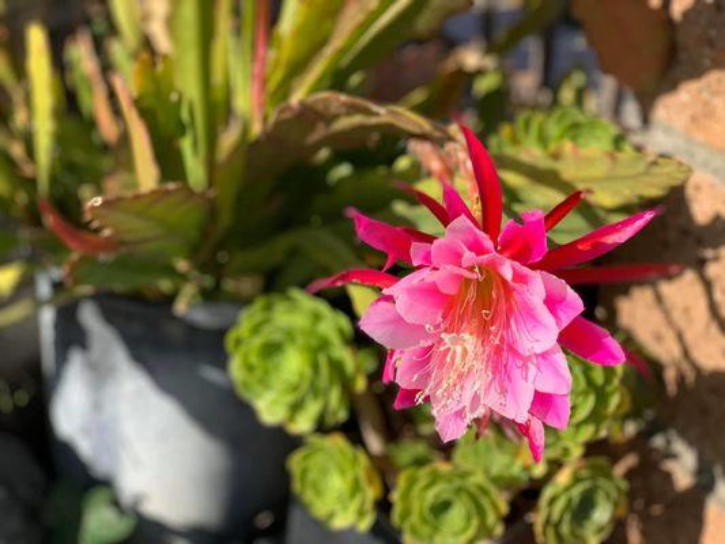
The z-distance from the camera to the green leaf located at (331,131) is 745 mm.
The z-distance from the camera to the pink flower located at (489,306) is 581 mm.
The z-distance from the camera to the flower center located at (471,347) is 578 mm.
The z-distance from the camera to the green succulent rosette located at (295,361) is 770 mm.
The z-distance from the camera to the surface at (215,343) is 864 mm.
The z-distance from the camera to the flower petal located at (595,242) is 572 mm.
